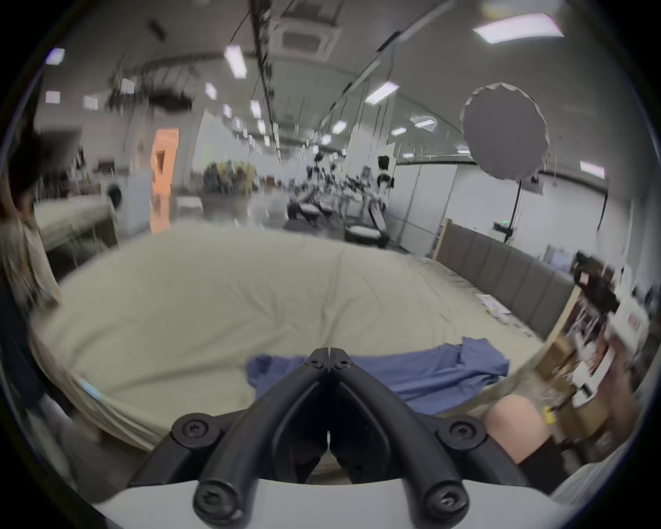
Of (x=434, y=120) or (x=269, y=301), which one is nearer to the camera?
(x=269, y=301)

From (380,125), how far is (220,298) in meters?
7.337

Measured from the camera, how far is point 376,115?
17.530 ft

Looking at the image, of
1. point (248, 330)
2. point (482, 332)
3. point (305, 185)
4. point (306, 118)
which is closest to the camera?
point (248, 330)

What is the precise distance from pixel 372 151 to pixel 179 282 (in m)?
6.937

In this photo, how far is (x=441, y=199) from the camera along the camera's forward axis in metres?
2.807

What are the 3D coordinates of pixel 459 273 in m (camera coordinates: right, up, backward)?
(0.955, -0.063, -1.254)

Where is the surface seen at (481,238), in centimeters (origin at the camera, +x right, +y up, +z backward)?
(103.9, 18.6, -108.4)

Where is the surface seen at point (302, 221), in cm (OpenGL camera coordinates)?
(-62.2, 94.7, -415.6)

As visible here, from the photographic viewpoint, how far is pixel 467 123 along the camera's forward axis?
1.120m

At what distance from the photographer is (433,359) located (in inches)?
14.77

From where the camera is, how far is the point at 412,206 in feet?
11.860

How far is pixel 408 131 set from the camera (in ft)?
22.867

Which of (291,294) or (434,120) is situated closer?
(291,294)

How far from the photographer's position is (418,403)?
261mm

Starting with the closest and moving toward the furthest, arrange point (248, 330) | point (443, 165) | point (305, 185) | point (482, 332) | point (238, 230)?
point (248, 330)
point (482, 332)
point (238, 230)
point (443, 165)
point (305, 185)

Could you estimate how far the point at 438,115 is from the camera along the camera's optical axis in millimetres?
5781

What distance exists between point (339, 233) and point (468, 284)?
3.014m

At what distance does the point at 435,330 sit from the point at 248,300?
0.543 meters

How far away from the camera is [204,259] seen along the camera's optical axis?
1.947 feet

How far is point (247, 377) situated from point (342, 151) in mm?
8760

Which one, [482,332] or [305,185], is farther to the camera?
[305,185]

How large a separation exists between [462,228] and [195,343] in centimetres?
164.7
